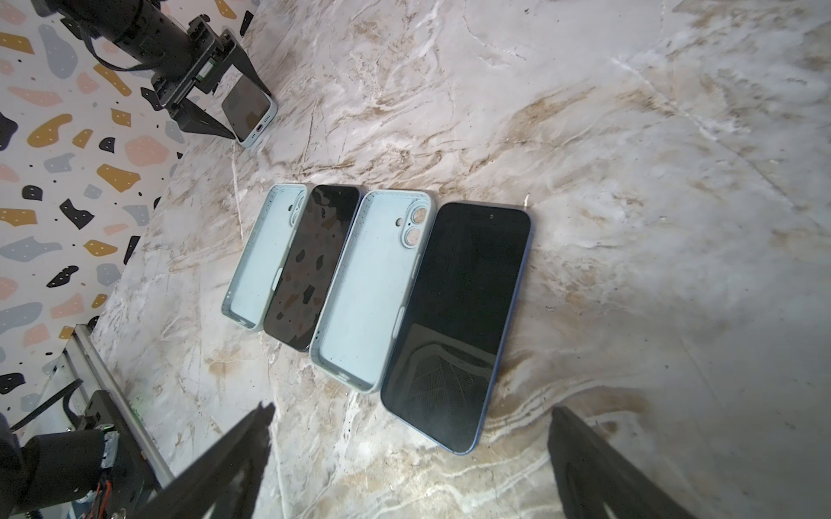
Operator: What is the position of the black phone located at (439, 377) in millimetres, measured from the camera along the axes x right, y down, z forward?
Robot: [19, 72, 187]
